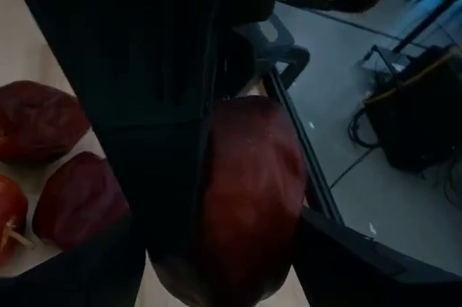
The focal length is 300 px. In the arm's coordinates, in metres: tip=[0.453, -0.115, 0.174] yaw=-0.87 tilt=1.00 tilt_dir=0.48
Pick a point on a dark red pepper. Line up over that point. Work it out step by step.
Dark red pepper: pixel (32, 121)
Going straight down, the gripper lands at: (218, 216)
Offset right in the picture ≈ -0.103 m
Offset up in the picture ≈ 0.109 m
Picture right, in the arm's axes = (cos(yaw), sin(yaw)) = (cos(-0.87), sin(-0.87)) = (0.645, -0.764)
Picture up, in the arm's axes = (-sin(yaw), cos(yaw)) = (0.764, 0.645)
Move = offset right * picture right + offset up * picture up = -0.103 * (0.645, -0.764) + 0.109 * (0.764, 0.645) = (0.017, 0.149) m
Goal = tip + move = (0.453, -0.115) + (0.017, 0.149) = (0.470, 0.034) m
Distance to move = sqrt(0.017^2 + 0.149^2) = 0.150 m
Lined up to begin with (within 0.02 m)? 0.150 >= 0.02, so no
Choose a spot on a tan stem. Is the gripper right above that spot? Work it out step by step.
Tan stem: pixel (14, 234)
Going straight down, the gripper lands at: (218, 216)
Offset right in the picture ≈ -0.094 m
Offset up in the picture ≈ 0.030 m, ignoring height (the point only appears below the landing spot because of the viewpoint)
Picture right, in the arm's axes = (cos(yaw), sin(yaw)) = (cos(-0.87), sin(-0.87)) = (0.645, -0.764)
Picture up, in the arm's axes = (-sin(yaw), cos(yaw)) = (0.764, 0.645)
Move = offset right * picture right + offset up * picture up = -0.094 * (0.645, -0.764) + 0.030 * (0.764, 0.645) = (-0.038, 0.091) m
Goal = tip + move = (0.453, -0.115) + (-0.038, 0.091) = (0.415, -0.024) m
Distance to move = sqrt((-0.038)^2 + 0.091^2) = 0.099 m
Lined up (within 0.02 m)? 0.099 >= 0.02, so no
